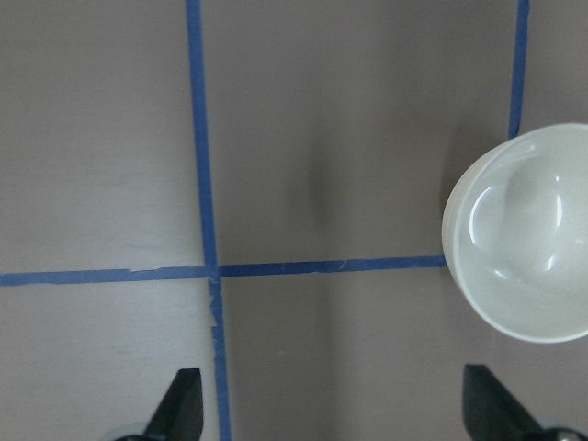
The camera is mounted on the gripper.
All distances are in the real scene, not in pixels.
Next, the distance between pixel x=336, y=385 and pixel x=88, y=396.
Approximately 20.5 centimeters.

Find the distance between pixel x=489, y=205 and the camera.
Approximately 34.4 centimeters.

For this image, is pixel x=137, y=262 less than 60 centimeters away from the camera? Answer yes or no.
Yes.

What depth would a depth sensor at the camera report for pixel x=336, y=385?
Approximately 36.6 centimeters.

I'd like the distance from the camera to pixel x=88, y=396.
Approximately 34.8 centimeters.

distance camera pixel x=519, y=54
Approximately 32.7 centimeters.

Give the depth of pixel x=81, y=291 relative to the camera.
Approximately 33.1 centimeters.

How far from the camera would you say pixel x=212, y=202 is?
Approximately 32.8 centimeters.

